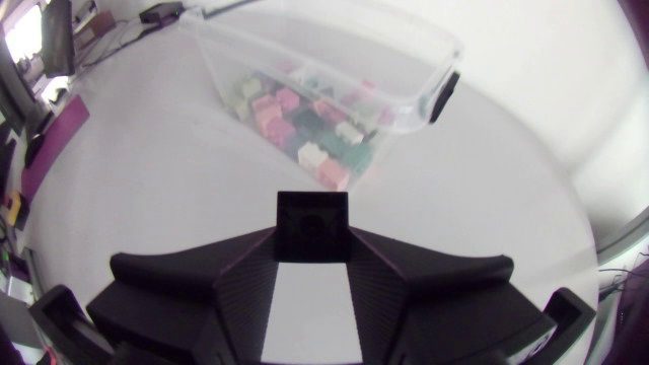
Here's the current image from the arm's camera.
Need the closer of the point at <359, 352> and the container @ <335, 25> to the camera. the point at <359, 352>
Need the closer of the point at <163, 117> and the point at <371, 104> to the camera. the point at <371, 104>
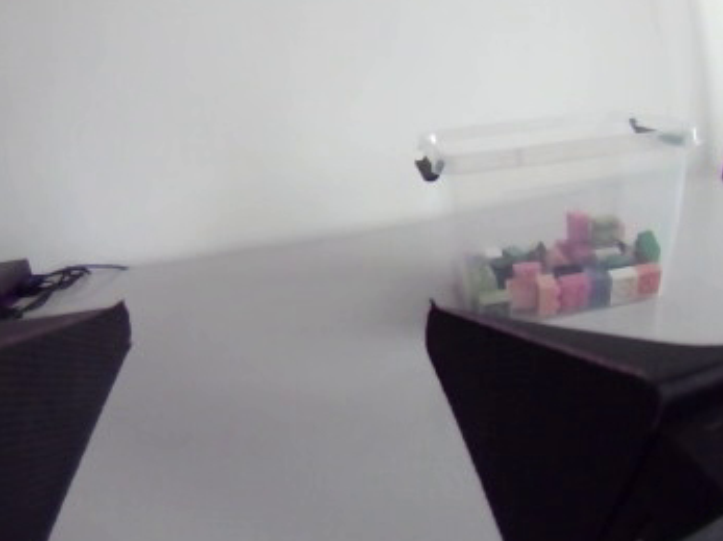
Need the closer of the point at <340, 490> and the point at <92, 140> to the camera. the point at <340, 490>
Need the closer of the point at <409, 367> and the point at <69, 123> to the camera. the point at <409, 367>
